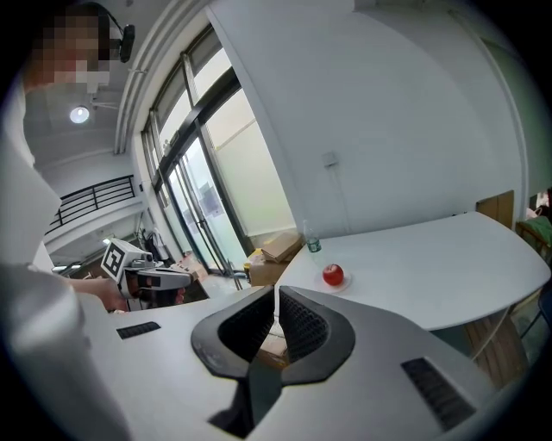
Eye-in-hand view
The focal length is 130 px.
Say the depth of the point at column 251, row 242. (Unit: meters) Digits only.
1.76
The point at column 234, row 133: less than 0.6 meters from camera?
No
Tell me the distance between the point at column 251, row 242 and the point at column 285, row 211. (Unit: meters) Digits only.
0.75
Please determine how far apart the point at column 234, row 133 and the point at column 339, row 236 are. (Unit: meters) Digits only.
1.48
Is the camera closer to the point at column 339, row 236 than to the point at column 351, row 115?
No
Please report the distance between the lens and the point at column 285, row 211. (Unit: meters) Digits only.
1.29
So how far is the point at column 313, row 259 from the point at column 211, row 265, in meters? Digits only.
2.55
